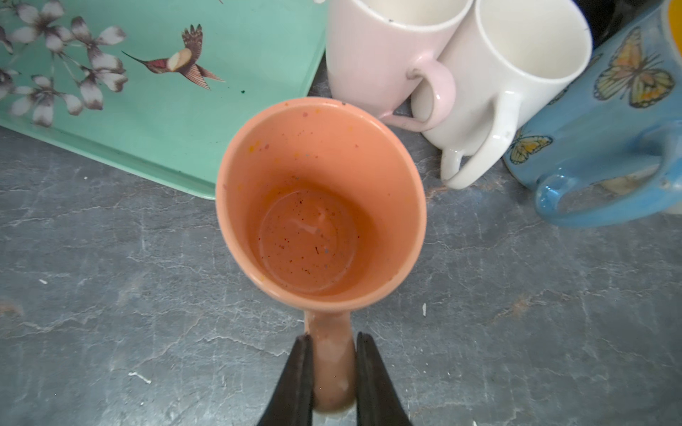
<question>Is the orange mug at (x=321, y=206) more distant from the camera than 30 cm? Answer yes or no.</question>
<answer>no</answer>
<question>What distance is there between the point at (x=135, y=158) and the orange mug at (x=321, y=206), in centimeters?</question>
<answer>15.1 cm</answer>
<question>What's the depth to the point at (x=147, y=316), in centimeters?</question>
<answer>16.7 cm</answer>
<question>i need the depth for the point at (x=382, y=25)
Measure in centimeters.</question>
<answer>12.7 cm</answer>
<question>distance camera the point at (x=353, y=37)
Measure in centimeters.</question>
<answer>13.9 cm</answer>
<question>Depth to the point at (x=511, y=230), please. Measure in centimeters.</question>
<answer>21.6 cm</answer>
